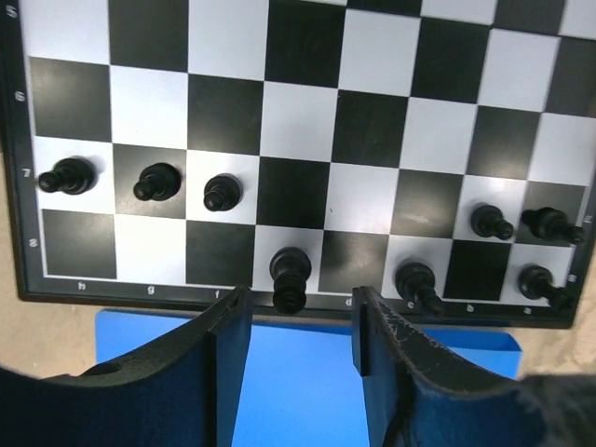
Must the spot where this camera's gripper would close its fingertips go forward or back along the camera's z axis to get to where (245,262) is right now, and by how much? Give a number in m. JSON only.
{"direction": "forward", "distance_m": 0.043}

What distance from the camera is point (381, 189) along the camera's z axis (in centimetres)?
18.2

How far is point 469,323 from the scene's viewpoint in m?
0.201

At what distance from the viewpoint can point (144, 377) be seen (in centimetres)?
6.7

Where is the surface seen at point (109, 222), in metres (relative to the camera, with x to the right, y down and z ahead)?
(-0.084, -0.001, 0.186)

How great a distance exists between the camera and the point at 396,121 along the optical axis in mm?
174

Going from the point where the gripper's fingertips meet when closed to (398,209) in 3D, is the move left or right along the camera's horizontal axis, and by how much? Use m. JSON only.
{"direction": "right", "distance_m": 0.043}

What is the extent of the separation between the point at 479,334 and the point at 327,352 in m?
0.083

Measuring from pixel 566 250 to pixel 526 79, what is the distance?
0.087 meters

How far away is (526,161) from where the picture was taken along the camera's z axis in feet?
0.588

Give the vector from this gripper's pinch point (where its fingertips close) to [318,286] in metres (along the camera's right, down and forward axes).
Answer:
(0.006, 0.004, 0.046)

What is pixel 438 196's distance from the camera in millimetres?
183

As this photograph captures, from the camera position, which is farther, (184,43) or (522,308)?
(522,308)

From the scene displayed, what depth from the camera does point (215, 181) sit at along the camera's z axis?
175 millimetres

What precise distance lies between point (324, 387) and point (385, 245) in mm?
89

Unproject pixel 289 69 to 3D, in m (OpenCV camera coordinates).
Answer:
(-0.003, -0.065, 0.169)

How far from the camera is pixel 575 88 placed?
0.560ft

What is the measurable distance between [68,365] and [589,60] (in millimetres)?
299

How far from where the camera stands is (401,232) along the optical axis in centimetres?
18.7

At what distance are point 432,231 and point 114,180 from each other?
147mm

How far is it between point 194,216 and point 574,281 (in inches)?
7.57

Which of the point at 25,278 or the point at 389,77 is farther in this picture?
the point at 25,278

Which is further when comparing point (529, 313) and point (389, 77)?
point (529, 313)

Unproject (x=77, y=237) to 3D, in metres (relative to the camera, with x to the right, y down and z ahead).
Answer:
(-0.099, 0.007, 0.188)

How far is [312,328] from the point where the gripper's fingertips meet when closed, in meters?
0.069
